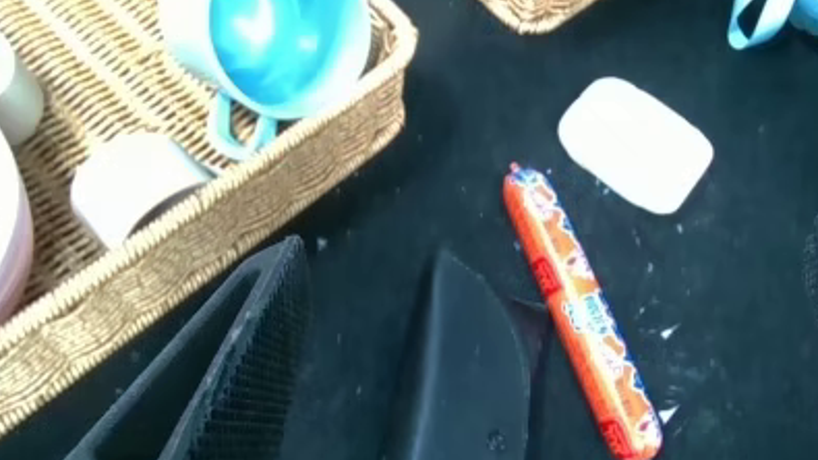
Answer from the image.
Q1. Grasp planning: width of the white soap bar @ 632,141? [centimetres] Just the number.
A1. 8.8

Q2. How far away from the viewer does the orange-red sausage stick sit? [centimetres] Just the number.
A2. 34.1

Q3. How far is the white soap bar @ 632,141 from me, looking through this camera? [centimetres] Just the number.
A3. 40.4

